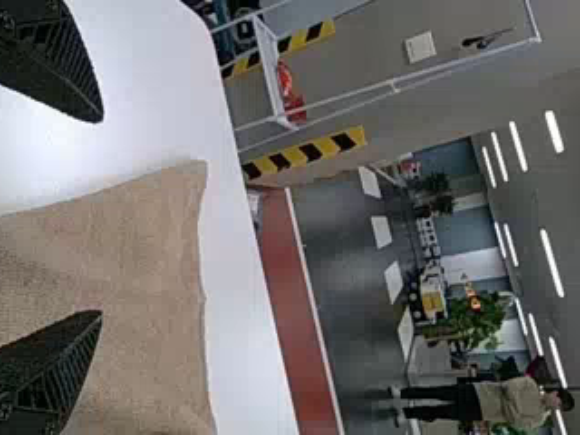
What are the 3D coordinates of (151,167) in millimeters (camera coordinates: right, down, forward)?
(-156, -56, 429)

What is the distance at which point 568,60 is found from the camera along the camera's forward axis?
1.76 m

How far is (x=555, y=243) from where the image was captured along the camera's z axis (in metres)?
7.05

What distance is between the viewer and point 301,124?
2112 millimetres

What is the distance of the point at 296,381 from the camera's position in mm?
2538

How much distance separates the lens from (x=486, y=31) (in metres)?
1.88

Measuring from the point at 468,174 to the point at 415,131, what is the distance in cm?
1341.1

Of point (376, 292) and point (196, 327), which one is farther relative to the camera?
point (376, 292)

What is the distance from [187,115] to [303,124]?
1.64 m

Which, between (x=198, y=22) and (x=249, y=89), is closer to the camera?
(x=198, y=22)

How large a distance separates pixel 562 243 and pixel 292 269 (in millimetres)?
5720

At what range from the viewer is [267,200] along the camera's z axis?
2.80m

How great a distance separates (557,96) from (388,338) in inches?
170.20

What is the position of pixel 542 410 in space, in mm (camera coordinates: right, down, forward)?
(2586, 1989, 4253)

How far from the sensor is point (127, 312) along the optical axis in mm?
332

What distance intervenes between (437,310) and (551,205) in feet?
9.53

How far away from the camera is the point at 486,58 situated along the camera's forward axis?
182.3cm

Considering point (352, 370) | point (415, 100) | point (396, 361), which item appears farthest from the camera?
point (396, 361)

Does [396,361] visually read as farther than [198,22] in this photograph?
Yes

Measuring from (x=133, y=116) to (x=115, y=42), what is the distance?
0.09 m

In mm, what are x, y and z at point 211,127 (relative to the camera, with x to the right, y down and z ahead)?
(-116, -131, 565)

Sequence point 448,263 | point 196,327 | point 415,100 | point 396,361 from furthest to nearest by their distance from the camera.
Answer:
point 448,263 > point 396,361 > point 415,100 > point 196,327

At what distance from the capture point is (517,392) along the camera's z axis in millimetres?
4327
